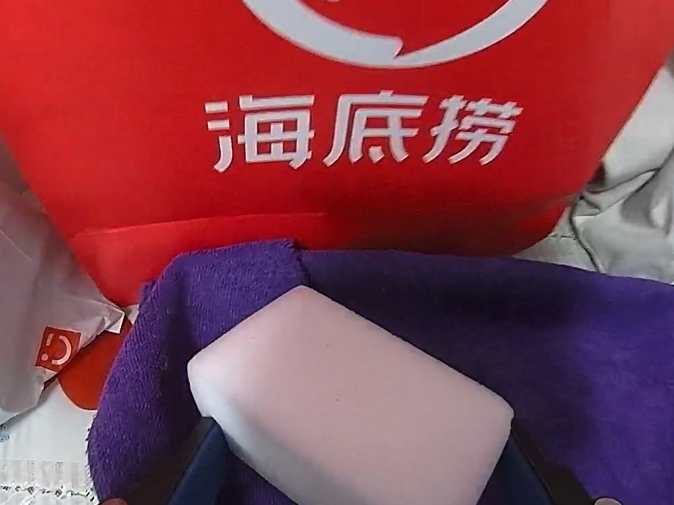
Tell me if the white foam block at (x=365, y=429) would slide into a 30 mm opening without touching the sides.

no

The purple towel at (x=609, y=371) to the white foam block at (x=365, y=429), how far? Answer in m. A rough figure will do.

0.16

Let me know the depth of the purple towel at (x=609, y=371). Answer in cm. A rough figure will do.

19

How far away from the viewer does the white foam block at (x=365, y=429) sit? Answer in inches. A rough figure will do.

4

